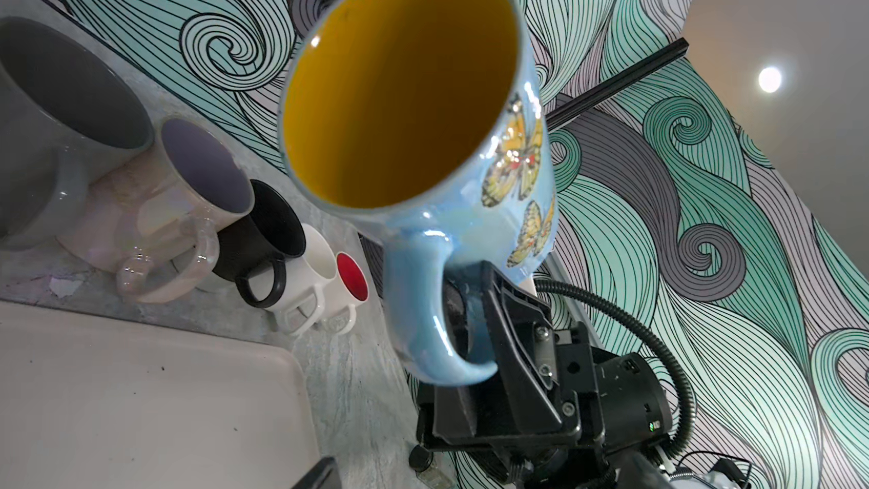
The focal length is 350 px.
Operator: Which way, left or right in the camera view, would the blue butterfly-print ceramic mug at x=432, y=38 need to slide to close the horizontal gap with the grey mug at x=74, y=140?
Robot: left
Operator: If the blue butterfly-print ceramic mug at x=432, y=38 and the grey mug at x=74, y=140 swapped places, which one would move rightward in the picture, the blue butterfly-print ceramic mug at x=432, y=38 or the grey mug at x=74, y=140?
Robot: the grey mug
